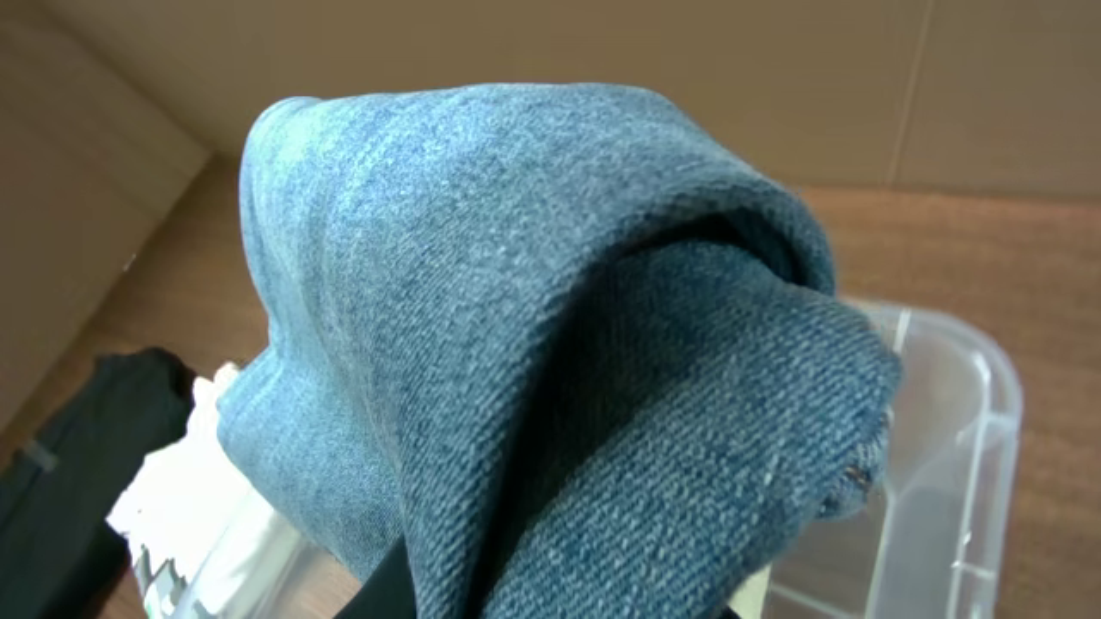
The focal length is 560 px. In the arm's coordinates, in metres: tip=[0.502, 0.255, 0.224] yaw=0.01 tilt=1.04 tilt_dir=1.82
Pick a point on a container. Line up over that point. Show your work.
Container: pixel (891, 564)
Spot straight below the gripper: (544, 512)
Gap right in the picture ~ 0.082 m
Gap up in the picture ~ 0.017 m (as if seen from straight overhead; perspective puts the point's pixel below the landing spot)
Picture right, in the arm's axes = (cos(yaw), sin(yaw)) = (cos(0.01), sin(0.01)) = (1.000, 0.010)
Picture up, in the arm's axes = (-sin(yaw), cos(yaw)) = (-0.010, 1.000)
Move = gap right * picture right + gap up * picture up = 0.082 * (1.000, 0.010) + 0.017 * (-0.010, 1.000) = (0.082, 0.018) m
Goal = tip + move = (0.502, 0.255) + (0.082, 0.018) = (0.584, 0.273) m
Distance to move = sqrt(0.082**2 + 0.018**2) = 0.084 m
Lined up before the move (within 0.02 m)? 0.084 >= 0.02, so no
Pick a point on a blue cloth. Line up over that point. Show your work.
Blue cloth: pixel (568, 386)
Spot straight below the gripper: (544, 512)
Gap right in the picture ~ 0.016 m
Gap up in the picture ~ 0.007 m
Picture right, in the arm's axes = (cos(yaw), sin(yaw)) = (cos(0.01), sin(0.01)) = (1.000, 0.010)
Picture up, in the arm's axes = (-sin(yaw), cos(yaw)) = (-0.010, 1.000)
Move = gap right * picture right + gap up * picture up = 0.016 * (1.000, 0.010) + 0.007 * (-0.010, 1.000) = (0.016, 0.007) m
Goal = tip + move = (0.502, 0.255) + (0.016, 0.007) = (0.518, 0.262) m
Distance to move = sqrt(0.016**2 + 0.007**2) = 0.017 m
Lined up before the move (within 0.02 m)? 0.017 < 0.02, so yes
